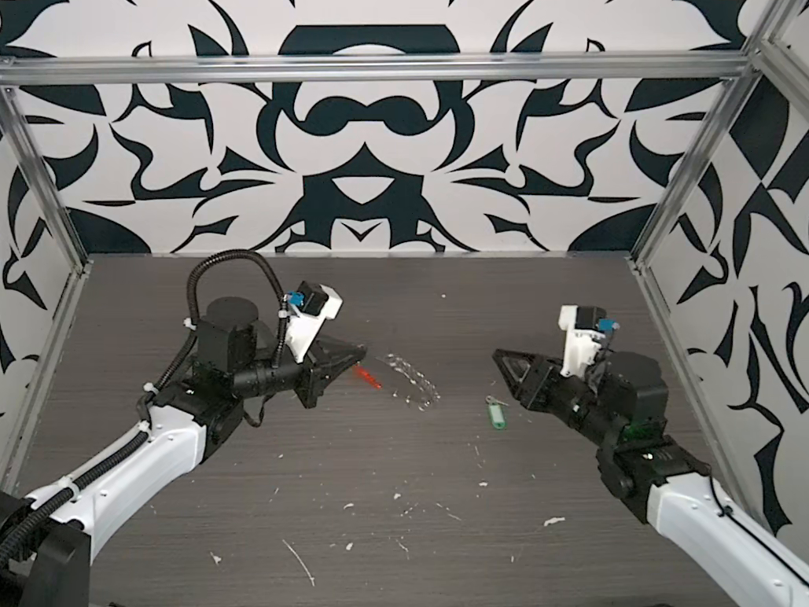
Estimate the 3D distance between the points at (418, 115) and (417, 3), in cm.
19.1
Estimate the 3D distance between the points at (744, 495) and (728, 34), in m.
0.738
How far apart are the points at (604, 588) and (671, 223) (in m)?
0.733
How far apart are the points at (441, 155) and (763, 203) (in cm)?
52.5
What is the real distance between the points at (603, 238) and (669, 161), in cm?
19.7
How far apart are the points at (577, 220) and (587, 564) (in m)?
0.686
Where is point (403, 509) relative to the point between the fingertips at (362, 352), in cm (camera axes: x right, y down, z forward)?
6.7, 24.4, 11.0
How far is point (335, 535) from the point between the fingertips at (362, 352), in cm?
28.9
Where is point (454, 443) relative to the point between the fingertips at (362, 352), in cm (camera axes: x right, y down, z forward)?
15.7, 16.0, 18.5
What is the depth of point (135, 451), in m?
0.539
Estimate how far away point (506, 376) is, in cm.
78.7
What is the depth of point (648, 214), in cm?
122.2
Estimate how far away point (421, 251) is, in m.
1.285
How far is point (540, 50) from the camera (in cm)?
96.2
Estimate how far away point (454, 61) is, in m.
0.961
